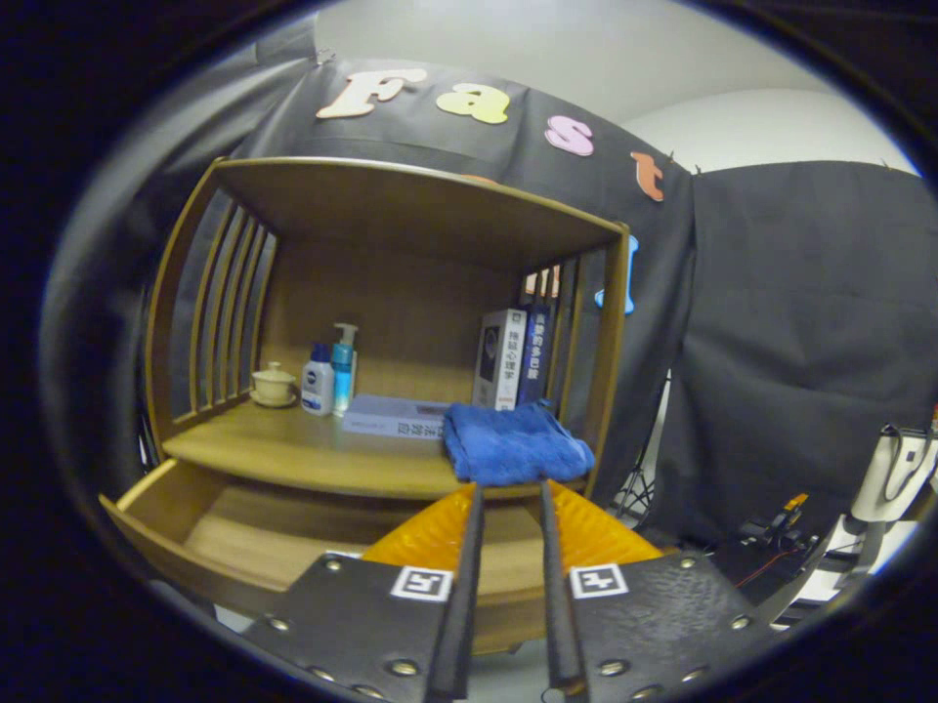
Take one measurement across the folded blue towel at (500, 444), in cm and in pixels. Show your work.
Real size ~ 17.3 cm
Edges: (444, 446), (584, 442)
Apparent size = sqrt((584 - 444)**2 + (446 - 442)**2) = 140 px
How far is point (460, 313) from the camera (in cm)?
65.3
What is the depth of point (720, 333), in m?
0.96
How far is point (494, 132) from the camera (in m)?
0.64
